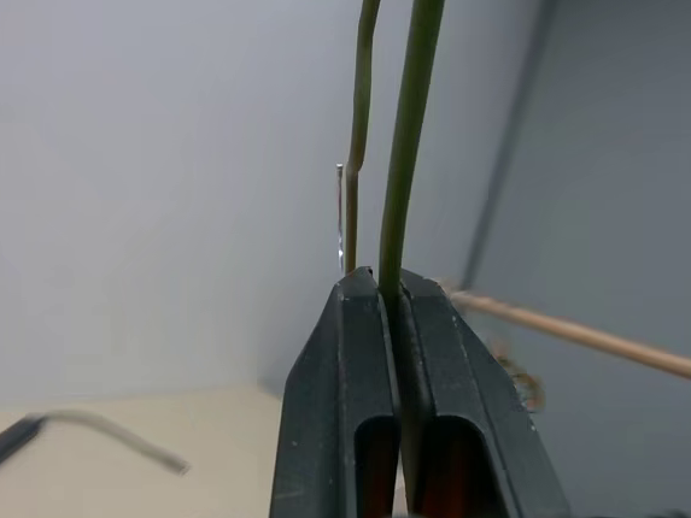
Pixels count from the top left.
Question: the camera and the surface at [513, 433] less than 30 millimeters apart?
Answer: No.

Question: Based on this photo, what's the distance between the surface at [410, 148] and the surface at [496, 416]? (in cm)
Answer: 4.1 centimeters.

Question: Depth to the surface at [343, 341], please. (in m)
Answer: 0.071 meters.

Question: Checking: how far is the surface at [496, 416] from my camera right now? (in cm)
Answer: 6.3 centimeters.

